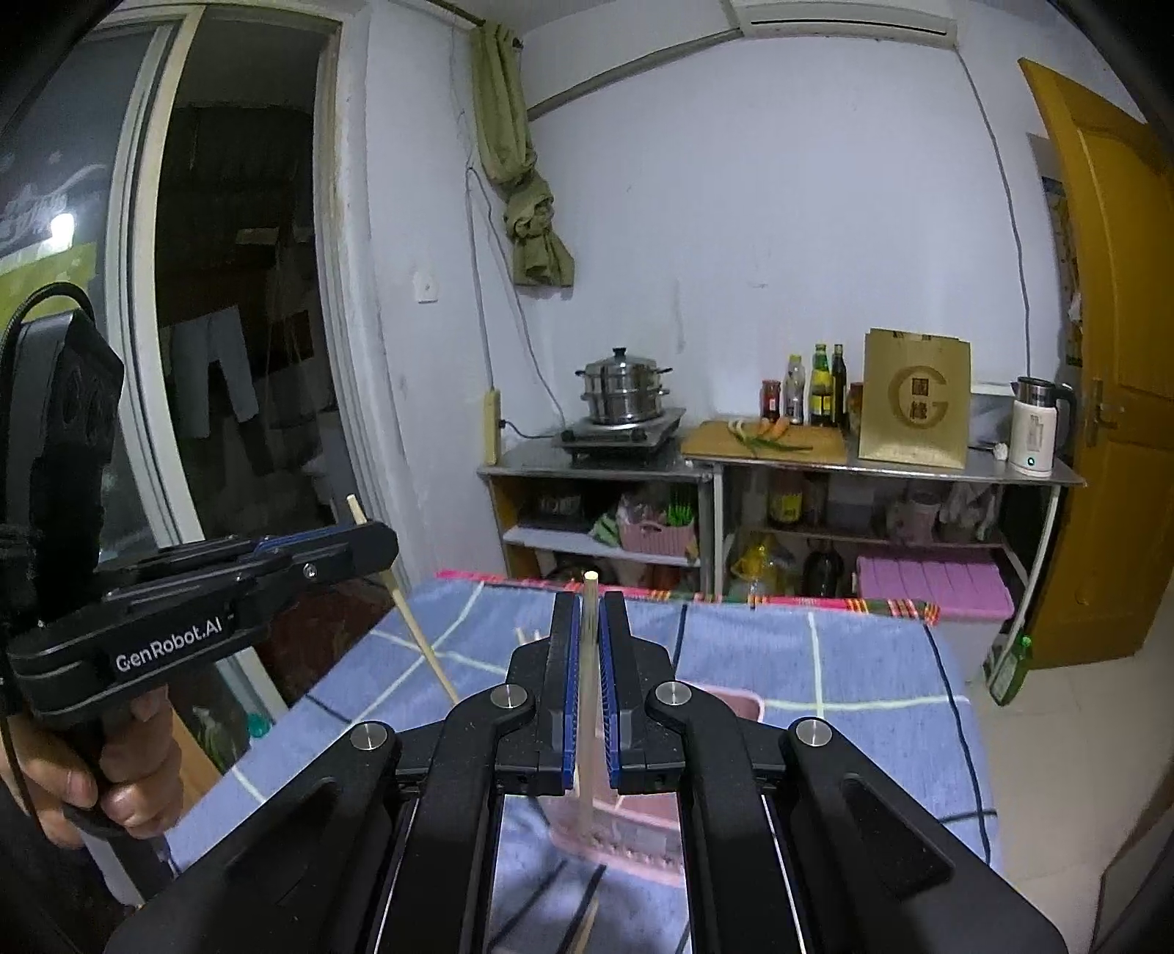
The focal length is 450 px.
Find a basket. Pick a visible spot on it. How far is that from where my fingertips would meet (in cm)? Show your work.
Where the fingertips would meet: at (588, 617), depth ≈ 12.9 cm
Basket: at (654, 538), depth ≈ 128.3 cm
Ahead = object depth - fingertip depth = 128.3 - 12.9 = 115.4 cm
Right of the fingertips ≈ 19.9 cm
Down from the fingertips ≈ 9.4 cm
Total distance = √(ahead² + right² + down²) = √(115.4² + 19.9² + 9.4²) = 117.5 cm
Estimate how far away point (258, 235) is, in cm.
197.1
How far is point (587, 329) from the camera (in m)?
1.639
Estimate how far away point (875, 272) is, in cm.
110.1
